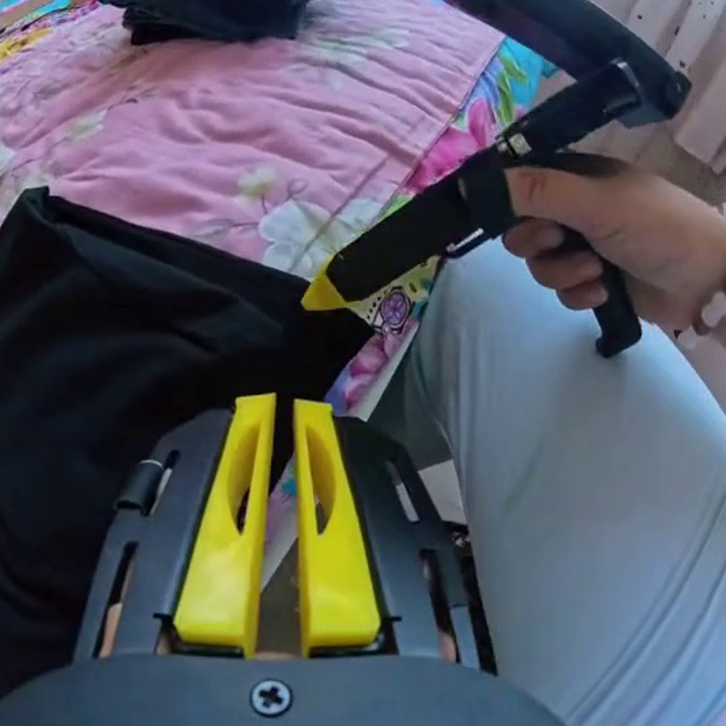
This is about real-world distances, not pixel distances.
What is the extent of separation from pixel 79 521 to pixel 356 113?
1.789ft

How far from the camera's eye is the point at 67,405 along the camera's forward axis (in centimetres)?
25.6

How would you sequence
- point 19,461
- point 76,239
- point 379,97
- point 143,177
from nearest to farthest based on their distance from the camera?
point 19,461 → point 76,239 → point 143,177 → point 379,97

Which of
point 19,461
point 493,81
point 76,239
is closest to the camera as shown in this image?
point 19,461

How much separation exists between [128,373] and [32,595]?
0.214 m

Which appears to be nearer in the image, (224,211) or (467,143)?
(224,211)

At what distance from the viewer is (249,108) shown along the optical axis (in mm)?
431

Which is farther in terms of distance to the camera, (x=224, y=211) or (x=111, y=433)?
(x=224, y=211)

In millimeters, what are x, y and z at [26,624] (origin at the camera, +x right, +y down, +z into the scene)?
(-270, 217, 186)

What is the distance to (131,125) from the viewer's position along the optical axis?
41.1 centimetres

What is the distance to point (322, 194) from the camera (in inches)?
15.21

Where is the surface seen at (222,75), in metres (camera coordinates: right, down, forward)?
(-0.192, -0.451, 0.475)

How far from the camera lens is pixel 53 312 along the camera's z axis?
0.904 feet

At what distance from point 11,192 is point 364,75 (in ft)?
1.781

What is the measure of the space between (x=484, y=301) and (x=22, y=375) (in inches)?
17.42

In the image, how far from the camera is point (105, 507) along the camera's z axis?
242mm

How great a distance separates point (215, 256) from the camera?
0.322 metres

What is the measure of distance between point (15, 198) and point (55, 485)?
0.418 metres

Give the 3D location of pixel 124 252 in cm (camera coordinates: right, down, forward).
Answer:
(-21.5, -10.8, 30.2)

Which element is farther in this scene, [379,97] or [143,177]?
[379,97]

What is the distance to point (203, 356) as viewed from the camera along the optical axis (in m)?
0.296

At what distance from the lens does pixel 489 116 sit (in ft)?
1.807

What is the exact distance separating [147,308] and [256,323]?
9.7cm
